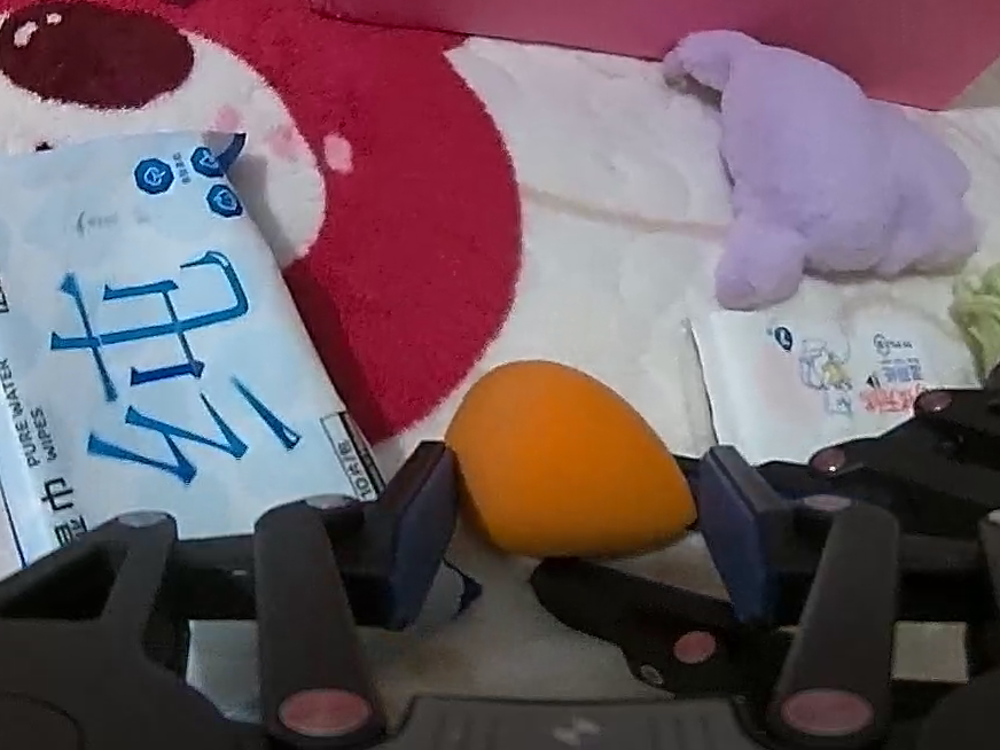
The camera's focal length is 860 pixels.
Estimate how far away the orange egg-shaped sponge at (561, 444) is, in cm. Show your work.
Physical size ≈ 3.7 cm
Opposite edges: (539, 362), (593, 556)
Size in pixels = √((593 - 539)² + (556 - 362)²) = 201 px
Depth = focal length · physical size / size in pixels = 860 · 3.7 / 201 = 15.8 cm
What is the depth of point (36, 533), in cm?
11.0
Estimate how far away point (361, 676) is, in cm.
6.7
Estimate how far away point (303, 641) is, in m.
0.07
